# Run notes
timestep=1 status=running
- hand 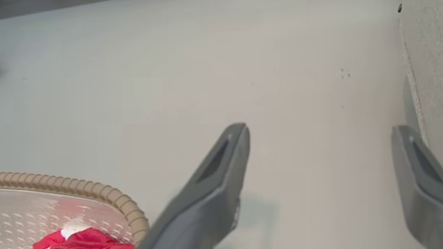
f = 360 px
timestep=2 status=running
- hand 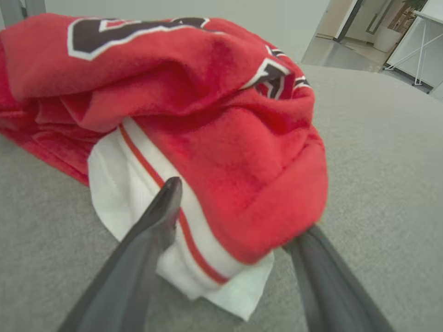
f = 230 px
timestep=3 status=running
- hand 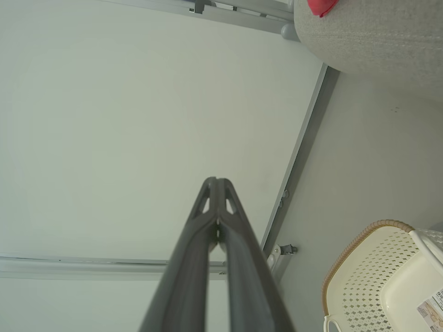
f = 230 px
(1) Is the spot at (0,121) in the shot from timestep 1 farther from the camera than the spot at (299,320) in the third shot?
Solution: No.
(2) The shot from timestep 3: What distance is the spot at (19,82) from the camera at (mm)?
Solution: Approx. 609 millimeters.
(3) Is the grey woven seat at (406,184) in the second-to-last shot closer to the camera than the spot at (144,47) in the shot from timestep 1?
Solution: Yes.
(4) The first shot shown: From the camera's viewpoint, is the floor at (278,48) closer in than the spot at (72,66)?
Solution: Yes.
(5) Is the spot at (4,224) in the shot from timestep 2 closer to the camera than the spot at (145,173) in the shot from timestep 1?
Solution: Yes.
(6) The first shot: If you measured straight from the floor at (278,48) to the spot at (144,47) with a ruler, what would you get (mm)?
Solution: Approx. 219 millimeters.
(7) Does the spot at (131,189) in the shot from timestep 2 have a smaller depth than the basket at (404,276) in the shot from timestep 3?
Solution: Yes.
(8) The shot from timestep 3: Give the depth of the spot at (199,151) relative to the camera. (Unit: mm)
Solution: Approx. 791 millimeters.
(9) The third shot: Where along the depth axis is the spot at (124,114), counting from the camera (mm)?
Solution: Approx. 698 millimeters.
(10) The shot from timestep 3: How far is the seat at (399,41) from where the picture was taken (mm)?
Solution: Approx. 195 millimeters.
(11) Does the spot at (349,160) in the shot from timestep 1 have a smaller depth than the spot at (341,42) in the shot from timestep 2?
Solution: Yes.
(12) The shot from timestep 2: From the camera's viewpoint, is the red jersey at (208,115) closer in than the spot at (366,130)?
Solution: Yes.
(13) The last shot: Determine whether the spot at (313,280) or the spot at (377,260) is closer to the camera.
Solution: The spot at (377,260).
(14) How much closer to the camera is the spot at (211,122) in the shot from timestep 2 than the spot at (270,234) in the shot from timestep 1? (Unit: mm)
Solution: 259 millimeters.
